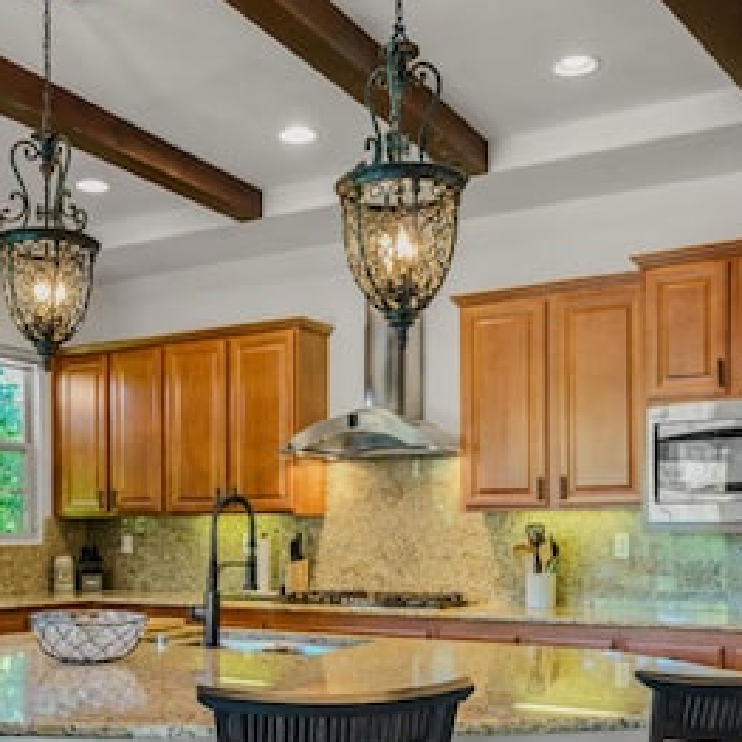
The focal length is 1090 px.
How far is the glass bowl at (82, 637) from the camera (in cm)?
285.0
